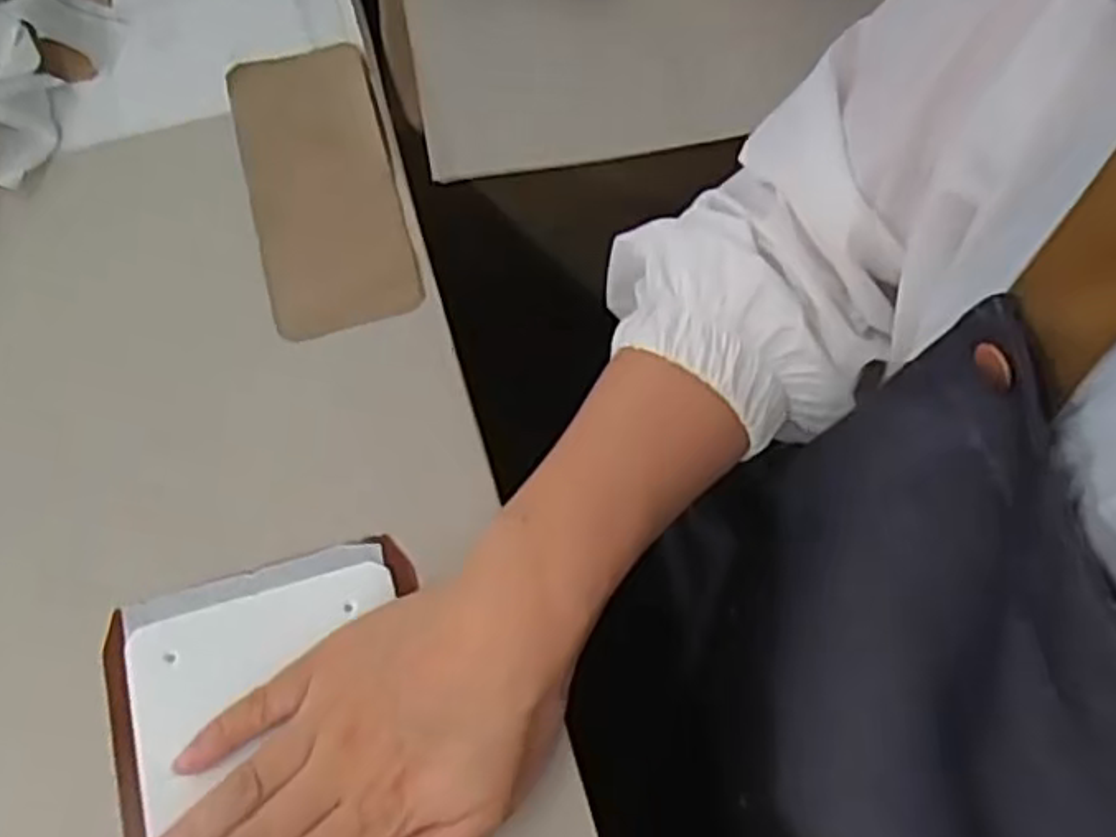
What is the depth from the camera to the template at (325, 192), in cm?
47.3
